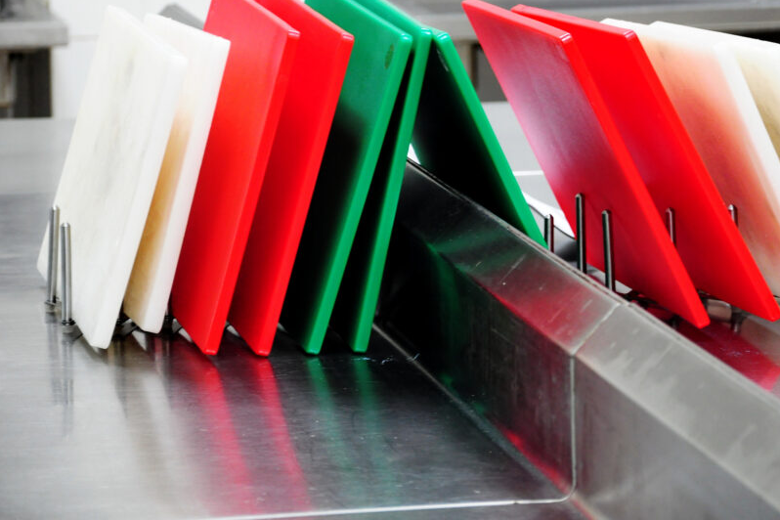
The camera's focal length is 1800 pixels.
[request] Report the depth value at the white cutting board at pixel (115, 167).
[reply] I'd estimate 1.66 m.
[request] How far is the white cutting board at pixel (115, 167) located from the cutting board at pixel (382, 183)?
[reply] Straight line: 0.26 m.
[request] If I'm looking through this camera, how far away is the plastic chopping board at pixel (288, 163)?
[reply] I'd say 1.61 m.
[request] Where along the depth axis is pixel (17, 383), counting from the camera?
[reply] Roughly 1.56 m.
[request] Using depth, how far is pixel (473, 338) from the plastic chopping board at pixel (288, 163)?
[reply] It's about 0.24 m.
